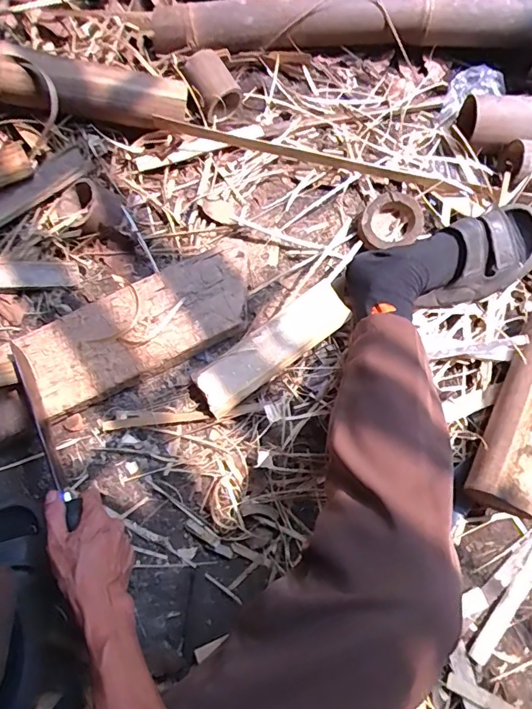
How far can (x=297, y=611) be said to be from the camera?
0.383 meters

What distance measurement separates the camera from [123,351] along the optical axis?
0.637 metres

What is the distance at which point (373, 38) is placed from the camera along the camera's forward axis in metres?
0.796

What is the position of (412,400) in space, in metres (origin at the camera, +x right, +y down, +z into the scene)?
(0.148, 0.046, 0.479)

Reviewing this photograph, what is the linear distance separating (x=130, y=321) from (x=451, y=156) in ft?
1.778

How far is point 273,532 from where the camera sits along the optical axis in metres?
0.644

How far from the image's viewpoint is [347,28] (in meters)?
0.772

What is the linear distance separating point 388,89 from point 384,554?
71.4 cm

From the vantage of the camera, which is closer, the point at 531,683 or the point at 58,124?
the point at 531,683

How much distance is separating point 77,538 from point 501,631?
0.540 meters

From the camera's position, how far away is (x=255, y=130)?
769mm

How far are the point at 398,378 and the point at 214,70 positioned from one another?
0.537 metres

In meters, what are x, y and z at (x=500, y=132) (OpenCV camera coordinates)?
(0.348, -0.329, 0.705)

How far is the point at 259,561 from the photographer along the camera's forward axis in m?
0.637

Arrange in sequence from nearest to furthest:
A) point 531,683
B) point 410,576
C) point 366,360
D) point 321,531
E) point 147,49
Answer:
point 410,576
point 321,531
point 366,360
point 531,683
point 147,49

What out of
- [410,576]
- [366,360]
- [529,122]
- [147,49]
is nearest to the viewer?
[410,576]

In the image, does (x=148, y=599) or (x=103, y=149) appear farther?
(x=103, y=149)

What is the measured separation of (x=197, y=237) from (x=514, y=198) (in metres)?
0.472

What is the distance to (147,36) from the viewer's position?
86.9 centimetres

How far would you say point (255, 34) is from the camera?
2.506 feet

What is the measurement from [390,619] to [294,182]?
61.6 centimetres

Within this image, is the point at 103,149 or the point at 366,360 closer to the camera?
the point at 366,360

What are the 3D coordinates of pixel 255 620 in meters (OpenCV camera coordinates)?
(-0.009, 0.228, 0.408)
